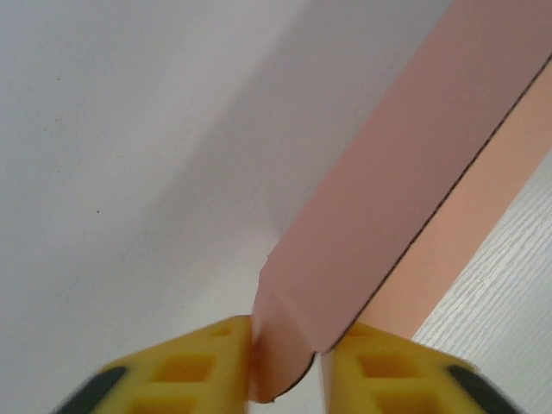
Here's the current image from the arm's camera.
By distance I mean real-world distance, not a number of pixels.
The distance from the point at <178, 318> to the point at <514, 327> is 0.198 metres.
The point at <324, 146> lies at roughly 0.204 metres from the camera.
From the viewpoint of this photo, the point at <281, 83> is 0.207 metres away.
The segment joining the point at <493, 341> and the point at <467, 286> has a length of 0.035 metres.
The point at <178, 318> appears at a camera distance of 0.210 metres.
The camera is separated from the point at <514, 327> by 0.191 metres.
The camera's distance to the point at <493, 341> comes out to 0.192 metres.
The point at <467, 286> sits 0.194 metres from the camera.
